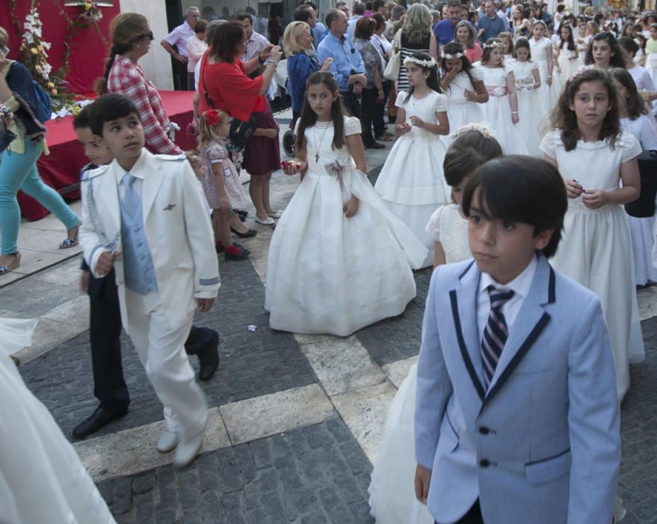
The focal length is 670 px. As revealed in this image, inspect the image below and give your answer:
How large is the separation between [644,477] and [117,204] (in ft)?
9.25

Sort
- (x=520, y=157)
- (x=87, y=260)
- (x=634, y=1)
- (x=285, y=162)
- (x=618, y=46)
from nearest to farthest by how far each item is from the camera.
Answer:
1. (x=520, y=157)
2. (x=87, y=260)
3. (x=285, y=162)
4. (x=618, y=46)
5. (x=634, y=1)

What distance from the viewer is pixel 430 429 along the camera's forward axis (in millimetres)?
2043

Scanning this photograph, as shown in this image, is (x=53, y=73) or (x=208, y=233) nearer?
(x=208, y=233)

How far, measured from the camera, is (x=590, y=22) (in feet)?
43.2

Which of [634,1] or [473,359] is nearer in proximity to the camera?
[473,359]

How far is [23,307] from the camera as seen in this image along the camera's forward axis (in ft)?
18.0

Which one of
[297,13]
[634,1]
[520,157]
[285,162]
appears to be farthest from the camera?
[634,1]

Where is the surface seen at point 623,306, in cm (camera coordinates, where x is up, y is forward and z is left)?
(-24, 371, -163)

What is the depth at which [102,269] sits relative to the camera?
3.11 m

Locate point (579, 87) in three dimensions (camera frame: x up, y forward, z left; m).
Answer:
(0.91, 3.52, -1.31)

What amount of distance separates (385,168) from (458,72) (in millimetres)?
1990

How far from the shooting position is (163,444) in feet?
11.8

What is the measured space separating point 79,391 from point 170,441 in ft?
3.22

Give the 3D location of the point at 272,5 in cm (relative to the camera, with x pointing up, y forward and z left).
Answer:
(660, 1734, 145)

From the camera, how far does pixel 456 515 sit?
194 cm

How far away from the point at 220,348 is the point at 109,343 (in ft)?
3.60

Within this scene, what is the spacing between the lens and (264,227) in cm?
726

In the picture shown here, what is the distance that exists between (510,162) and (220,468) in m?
2.39

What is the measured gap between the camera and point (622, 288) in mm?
3697

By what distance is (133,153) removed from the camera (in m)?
3.21

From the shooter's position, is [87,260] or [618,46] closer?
[87,260]

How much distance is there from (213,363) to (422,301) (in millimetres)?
1855
